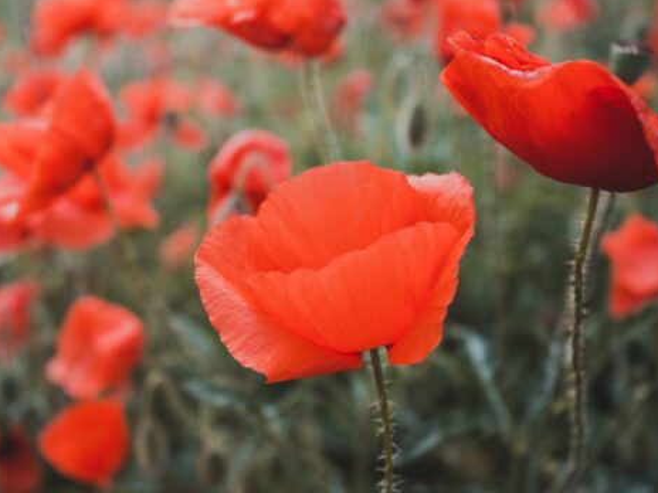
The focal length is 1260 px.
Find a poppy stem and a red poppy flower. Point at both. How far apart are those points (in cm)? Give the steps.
Poppy stem: at (580, 347), depth ≈ 34.2 cm
Red poppy flower: at (338, 269), depth ≈ 31.0 cm
Gap across the image ≈ 7.1 cm
Depth gap = 34.2 - 31.0 = 3.2 cm
Straight-line distance = √(gap across the image² + depth gap²) = √(7.1² + 3.2²) = 7.8 cm
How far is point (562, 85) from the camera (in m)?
0.306
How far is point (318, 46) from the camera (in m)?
0.434
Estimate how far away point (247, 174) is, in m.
0.454
